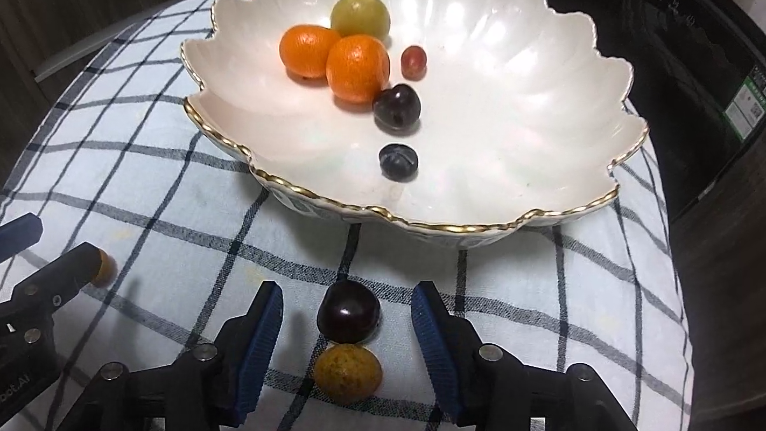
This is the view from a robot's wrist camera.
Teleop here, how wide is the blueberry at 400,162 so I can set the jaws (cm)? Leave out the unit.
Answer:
2.0
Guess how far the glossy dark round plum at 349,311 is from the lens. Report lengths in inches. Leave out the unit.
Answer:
5.2
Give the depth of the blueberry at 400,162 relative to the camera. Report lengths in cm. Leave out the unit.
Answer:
17.3
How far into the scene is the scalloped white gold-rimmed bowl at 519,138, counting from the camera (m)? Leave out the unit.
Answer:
0.194
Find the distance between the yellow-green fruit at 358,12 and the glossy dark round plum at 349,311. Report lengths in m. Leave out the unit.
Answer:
0.205
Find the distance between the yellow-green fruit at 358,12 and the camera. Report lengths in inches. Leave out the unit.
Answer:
8.6
